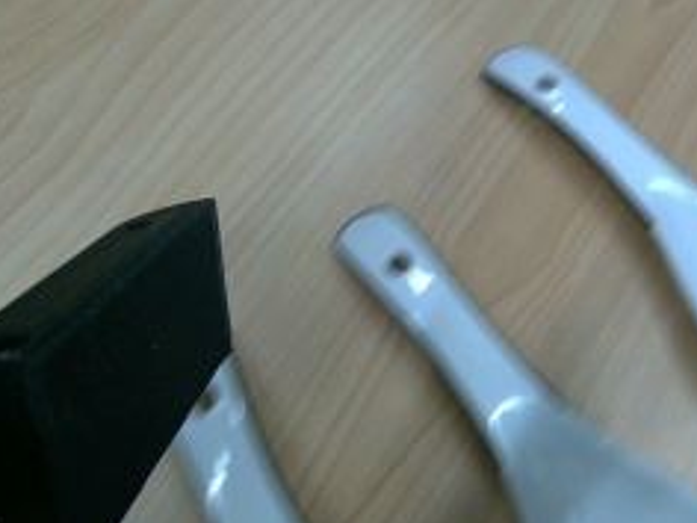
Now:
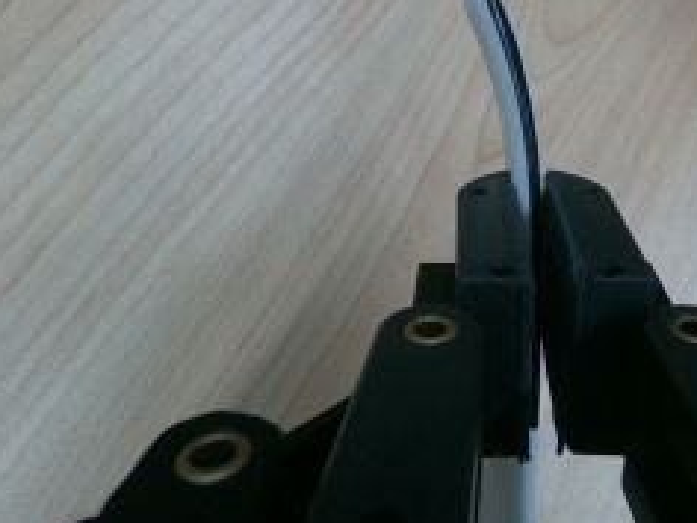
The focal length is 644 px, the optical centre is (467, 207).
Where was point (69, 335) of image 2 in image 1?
[359, 94]
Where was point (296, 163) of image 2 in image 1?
out of view
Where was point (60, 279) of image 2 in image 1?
[350, 59]
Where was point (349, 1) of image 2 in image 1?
out of view
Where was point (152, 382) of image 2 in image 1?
[419, 129]
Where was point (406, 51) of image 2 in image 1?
out of view
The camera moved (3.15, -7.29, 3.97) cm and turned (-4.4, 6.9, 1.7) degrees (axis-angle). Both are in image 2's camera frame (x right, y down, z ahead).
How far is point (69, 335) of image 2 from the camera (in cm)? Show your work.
In image 1: (359, 94)
Lens distortion: small
With the camera's turn undone = (359, 94) rotated by (4.4, -6.9, -1.7) degrees = (270, 43)
Disparity in y = 43 - 335 = -292 px
Pixels from centre = 43 - 207 = -164 px
Depth = (focal length × move down - pixels from centre × move ahead) / disparity = (644 × (-7.29) - (-164) × 3.97) / (-292) = (-4694.76 - (-651.08)) / (-292) = -4043.68 / (-292) = 13.8 cm
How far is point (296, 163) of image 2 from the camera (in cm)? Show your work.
In image 1: out of view, so can't triangulate
Depth ≈ 16.2 cm
